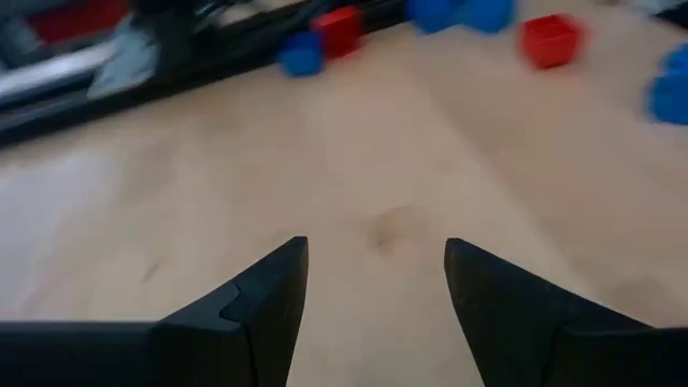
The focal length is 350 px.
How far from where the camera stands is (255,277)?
7.7cm

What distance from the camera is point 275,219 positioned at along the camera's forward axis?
20.1cm

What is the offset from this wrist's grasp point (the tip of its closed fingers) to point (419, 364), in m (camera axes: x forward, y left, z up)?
(0.030, -0.019, -0.049)

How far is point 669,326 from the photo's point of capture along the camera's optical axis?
0.442 ft

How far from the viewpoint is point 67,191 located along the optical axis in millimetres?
255

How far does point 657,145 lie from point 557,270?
0.332ft

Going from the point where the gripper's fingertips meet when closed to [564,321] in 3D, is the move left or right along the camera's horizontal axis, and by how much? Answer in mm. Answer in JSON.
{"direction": "right", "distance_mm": 27}

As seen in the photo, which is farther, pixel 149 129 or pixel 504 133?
pixel 149 129

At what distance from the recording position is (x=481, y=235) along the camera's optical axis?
0.561 feet

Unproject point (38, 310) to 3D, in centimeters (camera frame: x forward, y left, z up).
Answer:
(19.1, 17.1, -6.3)

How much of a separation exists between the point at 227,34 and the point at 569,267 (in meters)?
0.328

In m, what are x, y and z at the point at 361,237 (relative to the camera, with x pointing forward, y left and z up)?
(0.183, -0.008, -0.021)

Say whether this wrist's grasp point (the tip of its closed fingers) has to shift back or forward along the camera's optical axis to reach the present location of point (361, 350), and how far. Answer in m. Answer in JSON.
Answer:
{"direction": "forward", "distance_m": 0.037}

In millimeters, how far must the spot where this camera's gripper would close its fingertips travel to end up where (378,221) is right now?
78

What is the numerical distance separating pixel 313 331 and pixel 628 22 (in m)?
0.320

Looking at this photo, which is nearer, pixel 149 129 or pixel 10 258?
pixel 10 258

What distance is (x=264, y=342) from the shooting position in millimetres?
65

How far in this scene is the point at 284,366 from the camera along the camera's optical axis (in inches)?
3.07

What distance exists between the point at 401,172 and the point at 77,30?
2.165m

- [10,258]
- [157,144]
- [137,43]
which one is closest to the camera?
[10,258]

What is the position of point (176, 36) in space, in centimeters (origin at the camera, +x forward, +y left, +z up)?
(29.2, 14.4, 13.6)

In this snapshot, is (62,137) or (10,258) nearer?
(10,258)

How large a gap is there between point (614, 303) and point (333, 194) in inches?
5.56

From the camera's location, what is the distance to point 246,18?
338 mm

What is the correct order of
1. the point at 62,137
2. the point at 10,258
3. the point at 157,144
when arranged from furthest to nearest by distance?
1. the point at 62,137
2. the point at 157,144
3. the point at 10,258

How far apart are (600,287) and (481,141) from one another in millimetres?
101

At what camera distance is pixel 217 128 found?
0.885ft
